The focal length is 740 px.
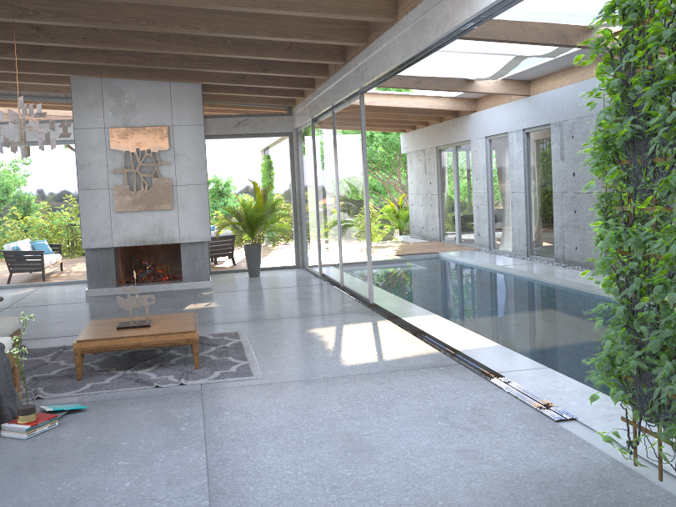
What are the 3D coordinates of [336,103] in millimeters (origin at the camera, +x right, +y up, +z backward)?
(-25, 2137, -10512)

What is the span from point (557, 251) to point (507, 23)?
5.10 m

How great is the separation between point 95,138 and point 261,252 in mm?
3537

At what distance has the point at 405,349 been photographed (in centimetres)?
689

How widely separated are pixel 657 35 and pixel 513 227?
11.9 meters

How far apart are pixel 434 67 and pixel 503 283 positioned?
12.0 feet

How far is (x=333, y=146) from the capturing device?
11357 millimetres

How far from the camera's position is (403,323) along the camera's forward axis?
8198mm

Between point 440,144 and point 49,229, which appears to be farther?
point 440,144

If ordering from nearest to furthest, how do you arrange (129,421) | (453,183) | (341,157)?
(129,421), (341,157), (453,183)

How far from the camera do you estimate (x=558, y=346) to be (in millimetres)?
6996

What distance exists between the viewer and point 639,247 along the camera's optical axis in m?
3.44

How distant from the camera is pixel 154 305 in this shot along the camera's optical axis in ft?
34.5

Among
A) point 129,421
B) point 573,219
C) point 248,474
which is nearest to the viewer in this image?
point 248,474

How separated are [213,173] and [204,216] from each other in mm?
2291

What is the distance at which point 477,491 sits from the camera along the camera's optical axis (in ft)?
12.0

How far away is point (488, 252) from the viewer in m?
15.9

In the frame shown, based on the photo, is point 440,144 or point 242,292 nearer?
point 242,292

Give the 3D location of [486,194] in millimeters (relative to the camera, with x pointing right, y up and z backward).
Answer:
(3237, 1284, -16128)

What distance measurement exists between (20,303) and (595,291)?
336 inches

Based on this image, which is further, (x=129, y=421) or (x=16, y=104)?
(x=16, y=104)

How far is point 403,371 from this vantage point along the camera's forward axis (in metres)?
6.09

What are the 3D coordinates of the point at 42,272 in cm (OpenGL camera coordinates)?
(-550, -35, -1375)
